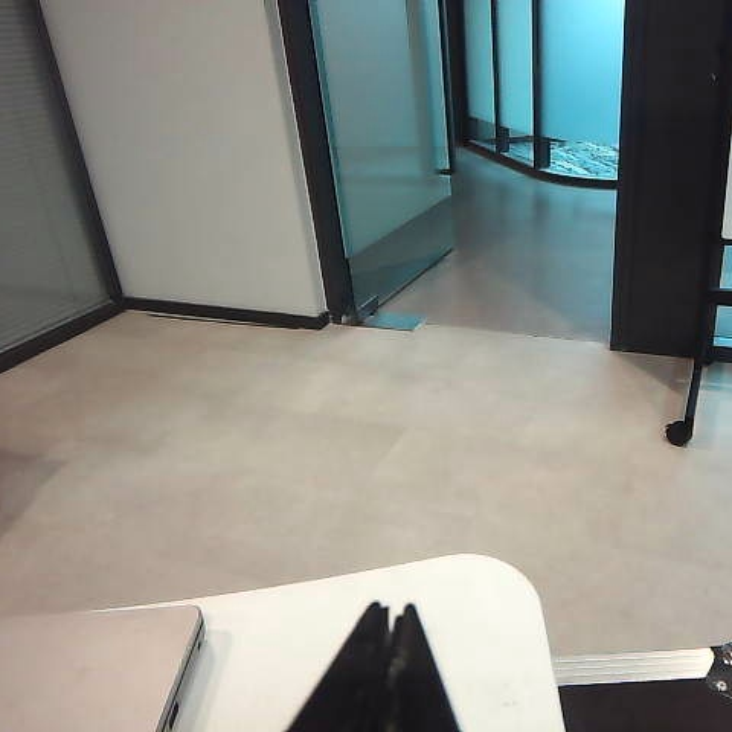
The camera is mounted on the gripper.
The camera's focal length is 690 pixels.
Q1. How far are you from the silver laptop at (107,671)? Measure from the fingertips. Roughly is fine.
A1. around 35 centimeters

